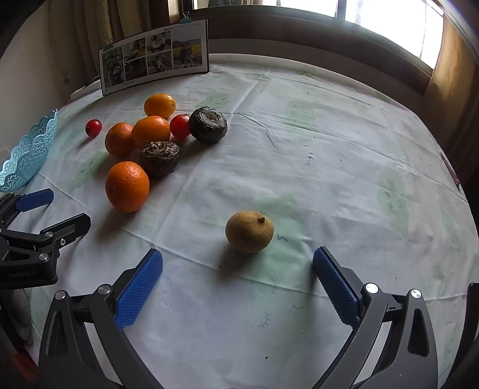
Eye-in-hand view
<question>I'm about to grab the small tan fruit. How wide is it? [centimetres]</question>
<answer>2.8 cm.</answer>
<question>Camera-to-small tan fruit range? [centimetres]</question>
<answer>10.0 cm.</answer>
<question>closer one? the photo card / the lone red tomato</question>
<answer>The lone red tomato.</answer>
